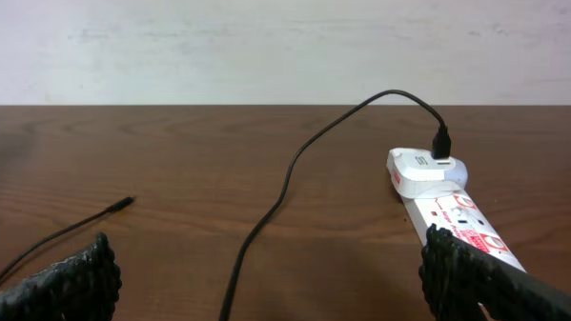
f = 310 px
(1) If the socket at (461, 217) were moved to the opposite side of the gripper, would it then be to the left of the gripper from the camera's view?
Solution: yes
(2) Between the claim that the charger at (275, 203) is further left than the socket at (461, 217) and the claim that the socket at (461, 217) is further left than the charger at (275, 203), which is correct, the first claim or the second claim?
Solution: the first claim
